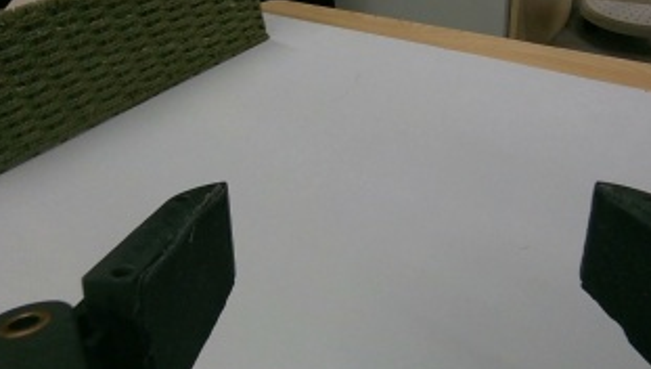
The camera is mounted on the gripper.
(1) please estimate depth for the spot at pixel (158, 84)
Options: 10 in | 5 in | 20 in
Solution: 20 in
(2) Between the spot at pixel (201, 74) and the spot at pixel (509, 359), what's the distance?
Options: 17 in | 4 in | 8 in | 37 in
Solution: 17 in
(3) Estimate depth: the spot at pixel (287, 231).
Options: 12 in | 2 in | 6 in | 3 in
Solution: 12 in
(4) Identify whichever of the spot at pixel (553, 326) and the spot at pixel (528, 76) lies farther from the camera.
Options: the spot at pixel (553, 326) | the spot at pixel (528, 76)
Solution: the spot at pixel (528, 76)
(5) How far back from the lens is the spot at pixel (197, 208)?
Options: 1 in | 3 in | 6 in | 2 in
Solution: 3 in
